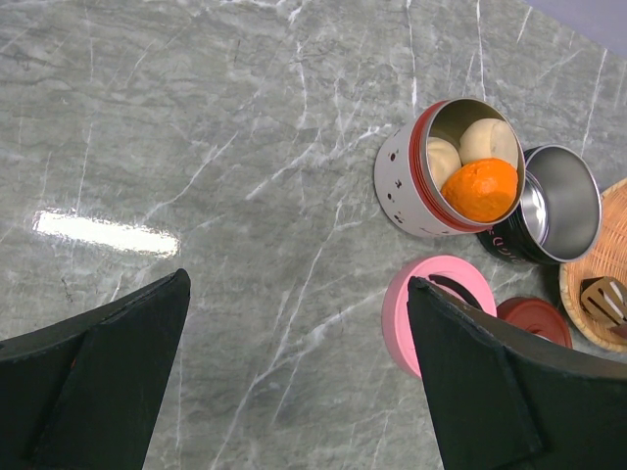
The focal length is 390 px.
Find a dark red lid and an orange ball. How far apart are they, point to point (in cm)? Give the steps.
Dark red lid: at (534, 315), depth ≈ 40.9 cm
Orange ball: at (482, 190), depth ≈ 29.7 cm
Difference in the image plane ≈ 16.1 cm
Depth difference = 40.9 - 29.7 = 11.2 cm
Straight-line distance = √(difference in the image plane² + depth difference²) = √(16.1² + 11.2²) = 19.6 cm
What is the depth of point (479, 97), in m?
0.437
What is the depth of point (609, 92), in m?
0.533
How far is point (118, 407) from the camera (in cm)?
9.7
